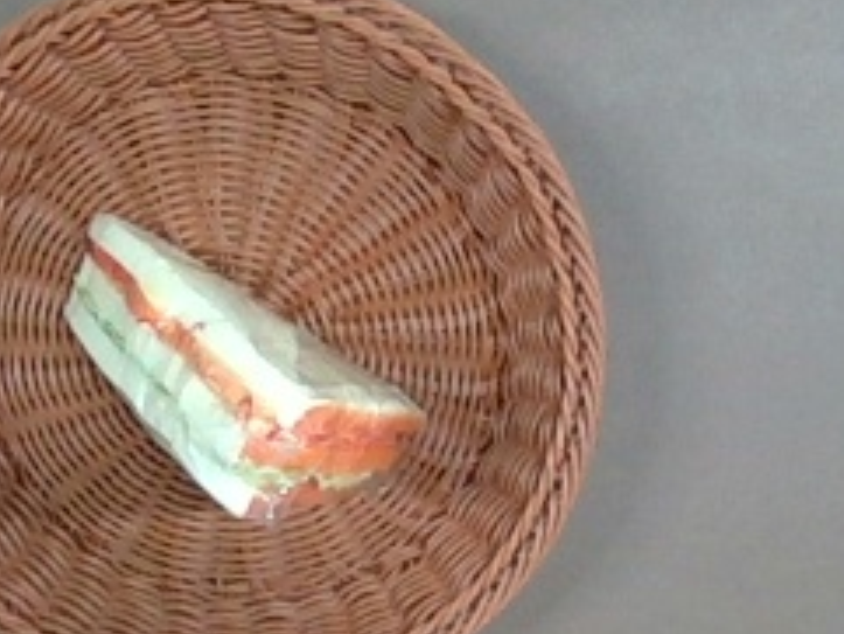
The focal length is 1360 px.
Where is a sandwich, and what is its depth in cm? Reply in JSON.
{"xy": [232, 366], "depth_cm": 46.8}
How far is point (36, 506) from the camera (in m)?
0.572
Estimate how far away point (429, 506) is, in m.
0.571
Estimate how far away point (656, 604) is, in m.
0.593
